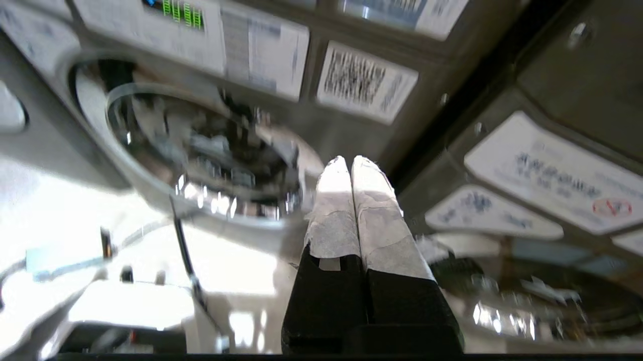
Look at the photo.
washer door in frame: Y
range to the surface at [595, 282] (cm): 52
the surface at [196, 283] → the surface at [163, 144] length (cm): 60
